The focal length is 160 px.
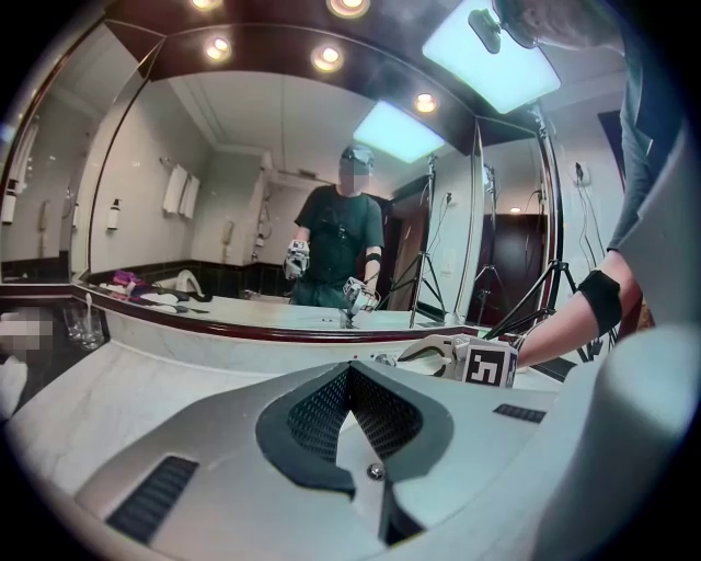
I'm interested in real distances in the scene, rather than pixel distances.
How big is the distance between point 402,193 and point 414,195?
0.537ft

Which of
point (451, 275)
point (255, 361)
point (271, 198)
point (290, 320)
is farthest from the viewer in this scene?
point (271, 198)

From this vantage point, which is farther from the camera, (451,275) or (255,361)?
(451,275)

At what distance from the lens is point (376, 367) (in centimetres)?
9.9

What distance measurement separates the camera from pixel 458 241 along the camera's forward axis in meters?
0.930

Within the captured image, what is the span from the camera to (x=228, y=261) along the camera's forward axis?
144.1 cm

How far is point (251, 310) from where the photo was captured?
75.6 centimetres

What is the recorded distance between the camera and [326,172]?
180.1cm

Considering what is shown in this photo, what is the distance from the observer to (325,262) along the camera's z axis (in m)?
0.981

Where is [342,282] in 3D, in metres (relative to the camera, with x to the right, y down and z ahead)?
(-0.036, 0.024, 1.040)

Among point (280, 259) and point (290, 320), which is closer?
point (290, 320)

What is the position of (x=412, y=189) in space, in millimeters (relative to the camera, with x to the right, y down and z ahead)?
(710, -987, 1622)

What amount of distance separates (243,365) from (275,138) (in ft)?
6.199

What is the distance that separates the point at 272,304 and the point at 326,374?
0.928 m

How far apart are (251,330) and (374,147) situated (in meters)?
1.036

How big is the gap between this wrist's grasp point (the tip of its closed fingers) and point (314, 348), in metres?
0.315

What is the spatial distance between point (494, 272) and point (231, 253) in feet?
6.858

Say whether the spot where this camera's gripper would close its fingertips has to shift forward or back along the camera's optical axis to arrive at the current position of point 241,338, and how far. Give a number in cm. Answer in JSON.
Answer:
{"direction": "forward", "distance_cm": 21.6}

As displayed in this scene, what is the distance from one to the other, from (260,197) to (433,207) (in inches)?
71.71

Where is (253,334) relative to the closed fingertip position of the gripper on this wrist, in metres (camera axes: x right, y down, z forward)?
(-0.222, 0.075, 0.224)

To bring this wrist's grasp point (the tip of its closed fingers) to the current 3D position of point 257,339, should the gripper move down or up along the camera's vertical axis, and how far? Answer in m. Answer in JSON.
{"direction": "down", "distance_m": 0.086}

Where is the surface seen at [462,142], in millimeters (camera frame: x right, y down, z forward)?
(746, -881, 759)

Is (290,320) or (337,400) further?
(290,320)

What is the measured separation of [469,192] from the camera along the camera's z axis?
85.9cm

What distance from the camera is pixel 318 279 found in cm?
100.1

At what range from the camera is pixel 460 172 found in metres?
0.903

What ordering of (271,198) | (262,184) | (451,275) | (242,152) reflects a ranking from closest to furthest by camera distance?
(451,275) < (242,152) < (262,184) < (271,198)
